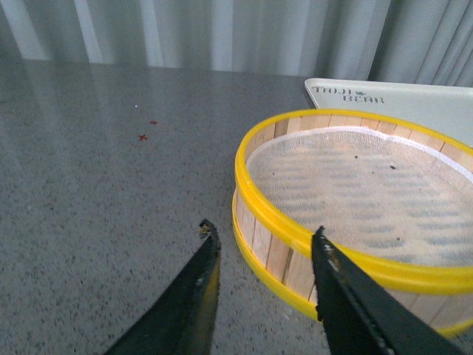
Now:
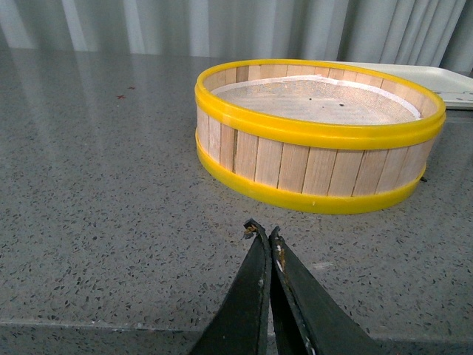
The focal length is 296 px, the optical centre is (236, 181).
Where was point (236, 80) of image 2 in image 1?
[275, 135]
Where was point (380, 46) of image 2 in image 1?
[418, 64]
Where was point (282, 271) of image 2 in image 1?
on the gripper
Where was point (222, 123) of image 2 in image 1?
[274, 236]
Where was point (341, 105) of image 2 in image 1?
[392, 167]
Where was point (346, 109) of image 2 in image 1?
[399, 175]
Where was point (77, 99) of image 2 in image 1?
[97, 140]
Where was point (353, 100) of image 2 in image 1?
[405, 160]
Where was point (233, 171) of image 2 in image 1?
[283, 283]
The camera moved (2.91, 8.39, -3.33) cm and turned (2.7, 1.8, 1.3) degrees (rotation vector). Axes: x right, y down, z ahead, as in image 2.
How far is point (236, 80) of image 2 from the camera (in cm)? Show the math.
Same point in image 1: (275, 135)
Lens distortion: small
With the camera's turn undone = (275, 135) rotated by (-2.7, -1.8, -1.3) degrees = (264, 149)
Shift in y = 149 − 80 = 69 px
Pixels from centre = 149 − 181 = -32 px
Depth = (focal length × move down − pixels from centre × move ahead) ÷ shift = (296 × 8.39 − (-32) × (-3.33)) ÷ 69 = (2483.44 − 106.56) ÷ 69 = 2376.88 ÷ 69 = 34.4 cm
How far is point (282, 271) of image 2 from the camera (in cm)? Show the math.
Same point in image 1: it moves with the camera, so can't triangulate
Depth ≈ 7.9 cm
